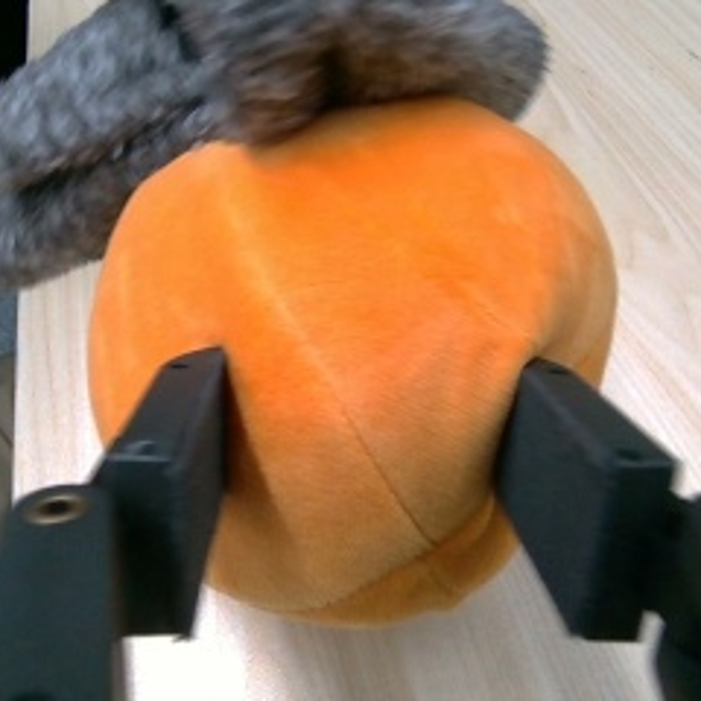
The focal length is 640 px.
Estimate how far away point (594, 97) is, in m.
0.309
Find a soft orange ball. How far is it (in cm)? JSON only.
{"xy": [351, 337], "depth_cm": 10.1}
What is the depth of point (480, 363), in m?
0.086
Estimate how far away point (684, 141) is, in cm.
28.5
